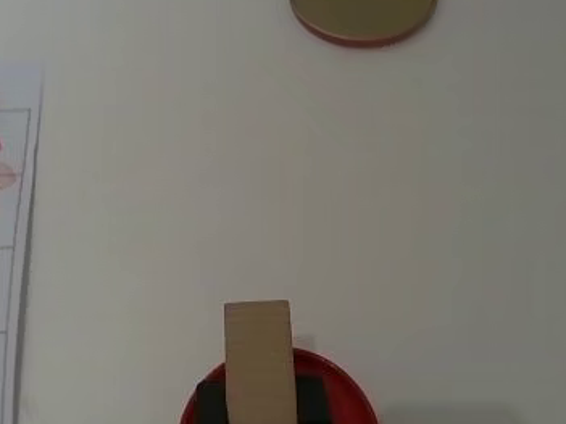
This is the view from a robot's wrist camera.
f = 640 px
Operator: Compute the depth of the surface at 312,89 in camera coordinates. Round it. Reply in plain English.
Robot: In this image, the depth of the surface at 312,89 is roughly 26 centimeters.
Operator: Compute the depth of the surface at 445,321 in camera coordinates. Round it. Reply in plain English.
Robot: In this image, the depth of the surface at 445,321 is roughly 22 centimeters.
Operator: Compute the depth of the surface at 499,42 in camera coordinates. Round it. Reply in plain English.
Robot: In this image, the depth of the surface at 499,42 is roughly 27 centimeters.
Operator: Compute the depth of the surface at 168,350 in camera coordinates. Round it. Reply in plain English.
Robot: In this image, the depth of the surface at 168,350 is roughly 22 centimeters.
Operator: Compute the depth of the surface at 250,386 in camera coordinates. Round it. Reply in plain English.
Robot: In this image, the depth of the surface at 250,386 is roughly 16 centimeters.
